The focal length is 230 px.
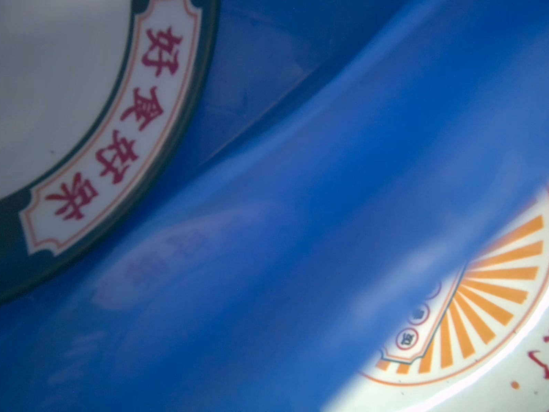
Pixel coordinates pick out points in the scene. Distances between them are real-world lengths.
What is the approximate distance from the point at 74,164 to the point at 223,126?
53 millimetres

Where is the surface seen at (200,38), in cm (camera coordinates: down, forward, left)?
(-4.9, 7.1, 2.3)

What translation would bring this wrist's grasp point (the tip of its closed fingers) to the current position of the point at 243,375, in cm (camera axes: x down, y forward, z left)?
(1.9, 0.8, 0.5)

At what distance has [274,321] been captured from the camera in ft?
0.348

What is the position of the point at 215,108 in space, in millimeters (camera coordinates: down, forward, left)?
(-36, 90, 24)

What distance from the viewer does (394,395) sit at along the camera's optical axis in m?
0.132

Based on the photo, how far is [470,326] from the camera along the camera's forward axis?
0.450 ft

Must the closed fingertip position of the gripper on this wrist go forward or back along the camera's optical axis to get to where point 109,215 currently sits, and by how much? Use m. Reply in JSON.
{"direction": "back", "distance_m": 0.026}

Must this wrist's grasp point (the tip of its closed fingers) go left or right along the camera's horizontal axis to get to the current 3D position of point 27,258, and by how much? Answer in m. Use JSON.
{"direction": "left", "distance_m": 0.065}

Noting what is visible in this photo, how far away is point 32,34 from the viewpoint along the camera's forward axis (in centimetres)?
6.4

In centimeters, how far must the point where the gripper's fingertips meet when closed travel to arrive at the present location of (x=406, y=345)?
9.1

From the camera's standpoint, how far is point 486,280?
5.44 inches

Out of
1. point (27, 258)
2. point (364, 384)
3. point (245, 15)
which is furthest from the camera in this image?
point (364, 384)

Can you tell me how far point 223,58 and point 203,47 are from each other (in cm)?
1.9

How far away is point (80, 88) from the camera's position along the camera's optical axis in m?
0.071

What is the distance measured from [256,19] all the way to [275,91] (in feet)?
0.083

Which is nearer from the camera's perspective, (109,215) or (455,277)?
(109,215)

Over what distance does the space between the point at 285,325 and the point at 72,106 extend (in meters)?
0.116

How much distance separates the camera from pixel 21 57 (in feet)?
0.210

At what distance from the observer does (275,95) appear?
0.094m

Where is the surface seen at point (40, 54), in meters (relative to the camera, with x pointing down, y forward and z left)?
(-0.044, 0.066, 0.073)

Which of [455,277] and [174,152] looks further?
[455,277]

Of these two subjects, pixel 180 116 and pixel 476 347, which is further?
pixel 476 347

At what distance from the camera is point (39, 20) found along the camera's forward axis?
0.211ft

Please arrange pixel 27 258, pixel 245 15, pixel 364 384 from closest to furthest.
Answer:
1. pixel 27 258
2. pixel 245 15
3. pixel 364 384

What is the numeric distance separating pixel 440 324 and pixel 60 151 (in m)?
0.191
